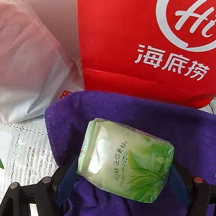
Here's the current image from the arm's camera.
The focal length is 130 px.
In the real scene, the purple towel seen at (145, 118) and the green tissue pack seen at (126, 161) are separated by 9.0 centimetres, point to point.
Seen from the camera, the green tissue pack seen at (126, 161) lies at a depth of 8.5 centimetres.
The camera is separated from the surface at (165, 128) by 16.7 centimetres.
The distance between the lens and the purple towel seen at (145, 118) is 16.3 centimetres.
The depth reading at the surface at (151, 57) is 12.8 centimetres.
